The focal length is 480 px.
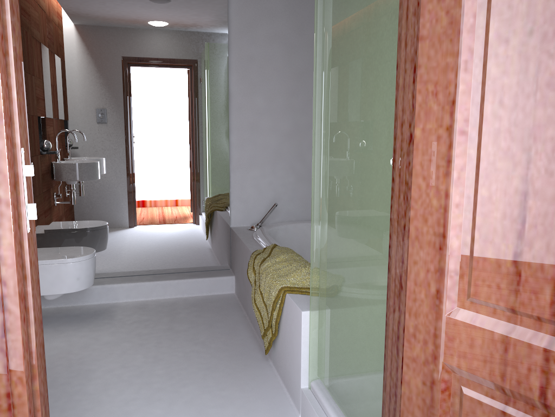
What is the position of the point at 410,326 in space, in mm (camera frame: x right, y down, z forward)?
(256, 227, 928)

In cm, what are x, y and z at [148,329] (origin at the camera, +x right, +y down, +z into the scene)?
(-76, 71, 284)

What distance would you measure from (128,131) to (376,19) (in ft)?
7.69

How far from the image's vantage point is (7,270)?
75 centimetres

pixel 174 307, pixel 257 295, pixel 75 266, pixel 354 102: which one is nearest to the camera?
pixel 354 102

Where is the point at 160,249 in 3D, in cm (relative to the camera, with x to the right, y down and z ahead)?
(-84, 30, 347)

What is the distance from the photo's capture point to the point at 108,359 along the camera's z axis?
2464mm

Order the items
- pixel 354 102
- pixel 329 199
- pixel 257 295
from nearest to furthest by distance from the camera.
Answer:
pixel 354 102, pixel 329 199, pixel 257 295

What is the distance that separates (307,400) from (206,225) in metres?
1.87

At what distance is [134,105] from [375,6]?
2308 mm

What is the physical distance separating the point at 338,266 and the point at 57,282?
1.81 metres

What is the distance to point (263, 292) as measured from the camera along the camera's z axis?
2.41m

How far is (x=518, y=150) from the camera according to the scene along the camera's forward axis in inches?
29.3

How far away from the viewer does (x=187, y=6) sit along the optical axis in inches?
128

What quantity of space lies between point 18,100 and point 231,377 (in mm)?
1827

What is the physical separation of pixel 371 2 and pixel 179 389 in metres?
1.77

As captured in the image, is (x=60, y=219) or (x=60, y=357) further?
(x=60, y=219)

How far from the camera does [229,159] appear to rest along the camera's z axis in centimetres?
349

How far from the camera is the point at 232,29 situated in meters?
3.38

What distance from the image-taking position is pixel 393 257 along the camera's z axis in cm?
101

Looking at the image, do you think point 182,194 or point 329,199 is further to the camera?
point 182,194

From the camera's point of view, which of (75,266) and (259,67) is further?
(259,67)

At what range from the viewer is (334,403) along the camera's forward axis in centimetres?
177
